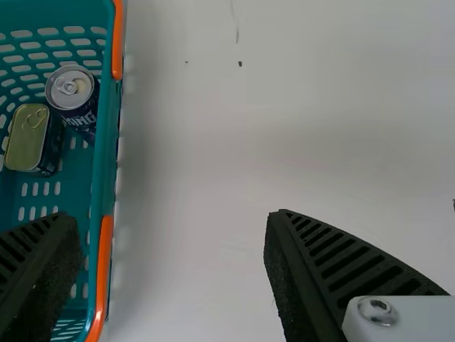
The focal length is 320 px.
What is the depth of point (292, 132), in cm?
31.5
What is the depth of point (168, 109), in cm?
33.4
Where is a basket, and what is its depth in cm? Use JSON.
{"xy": [103, 146], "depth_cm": 25.9}
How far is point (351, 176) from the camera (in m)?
0.299
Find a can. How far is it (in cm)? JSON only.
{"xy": [71, 87], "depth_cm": 33.6}
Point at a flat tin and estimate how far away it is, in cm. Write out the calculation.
Location: (27, 138)
Endpoints: (28, 172), (41, 103)
Size in pixels = √((41 - 28)² + (172 - 103)²) = 70 px
Actual size ≈ 10.2 cm
Distance from the camera = focal length × actual size / size in pixels = 320 × 10.2 / 70 = 46.6 cm
